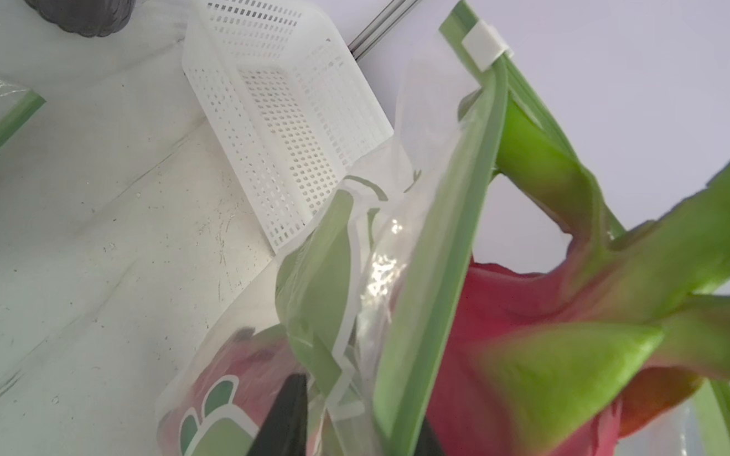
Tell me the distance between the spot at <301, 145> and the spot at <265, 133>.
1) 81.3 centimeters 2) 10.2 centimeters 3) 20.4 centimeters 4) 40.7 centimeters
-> 3
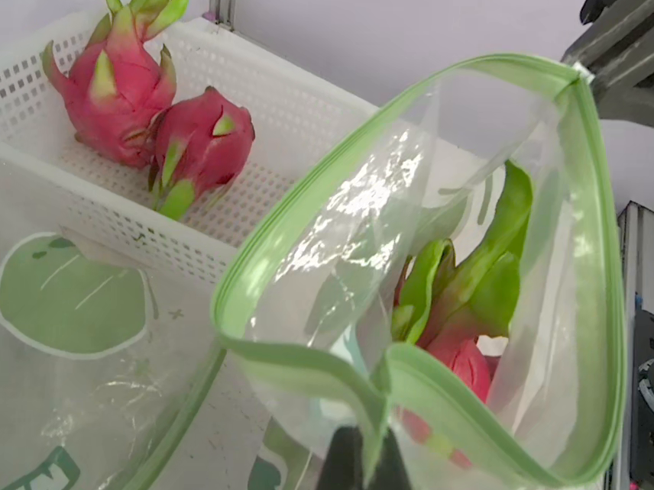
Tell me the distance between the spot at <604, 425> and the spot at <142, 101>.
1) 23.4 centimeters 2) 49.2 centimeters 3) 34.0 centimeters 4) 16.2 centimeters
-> 2
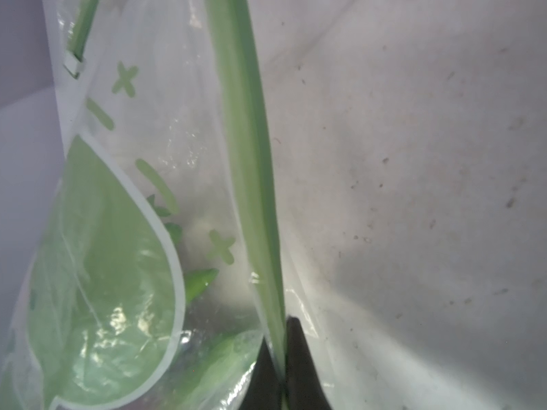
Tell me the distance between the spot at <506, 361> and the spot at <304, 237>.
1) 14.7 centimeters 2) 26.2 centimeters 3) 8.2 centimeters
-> 3
